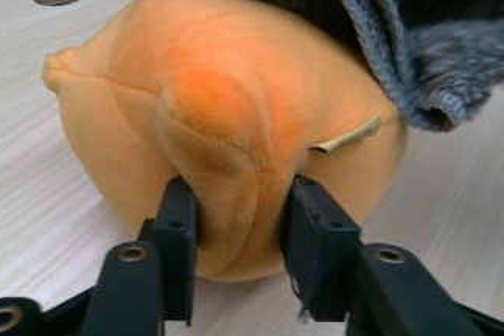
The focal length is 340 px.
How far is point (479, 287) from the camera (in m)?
0.158
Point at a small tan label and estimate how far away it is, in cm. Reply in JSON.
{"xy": [366, 131], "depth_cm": 9.6}
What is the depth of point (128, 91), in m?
0.096
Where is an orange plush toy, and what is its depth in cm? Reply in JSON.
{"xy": [212, 94], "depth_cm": 8.0}
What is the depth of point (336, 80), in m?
0.112
